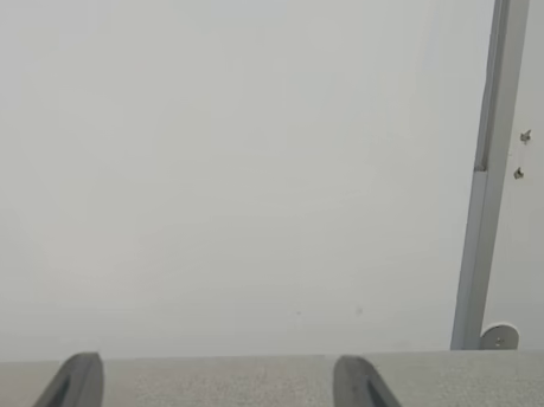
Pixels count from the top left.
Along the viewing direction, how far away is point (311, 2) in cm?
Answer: 52.5 cm
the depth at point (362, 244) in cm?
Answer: 59.3 cm
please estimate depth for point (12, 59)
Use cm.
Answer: 52.3 cm
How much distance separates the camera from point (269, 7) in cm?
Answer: 52.4 cm
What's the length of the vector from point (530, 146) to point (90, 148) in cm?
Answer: 44.2 cm
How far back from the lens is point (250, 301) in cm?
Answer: 60.4 cm
